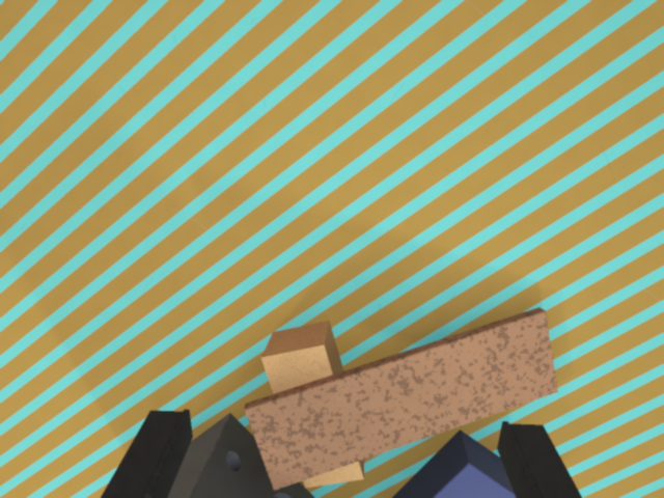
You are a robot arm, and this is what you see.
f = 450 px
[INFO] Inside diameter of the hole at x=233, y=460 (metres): 0.010
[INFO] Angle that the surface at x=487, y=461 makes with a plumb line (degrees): 0
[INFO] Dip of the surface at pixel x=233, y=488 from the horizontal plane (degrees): 90
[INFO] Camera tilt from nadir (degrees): 17
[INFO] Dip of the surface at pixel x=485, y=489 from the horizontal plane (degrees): 0
